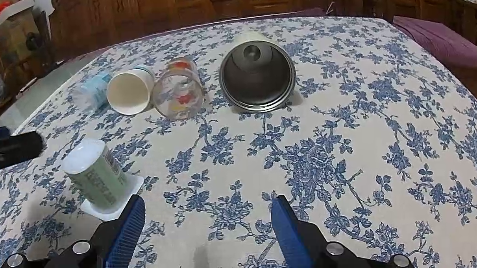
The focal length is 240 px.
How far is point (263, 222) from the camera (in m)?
0.18
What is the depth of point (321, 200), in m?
0.18
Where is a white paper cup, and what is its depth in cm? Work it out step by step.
Position in the image: (129, 90)
Endpoints: (124, 71), (140, 112)
Size in the image = sqrt((140 - 124)^2 + (112 - 71)^2) = 44 px
Real size ≈ 6.8 cm
Depth = focal length * real size / size in the image = 240 * 6.8 / 44 = 37.1 cm
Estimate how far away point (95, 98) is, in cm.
40.1
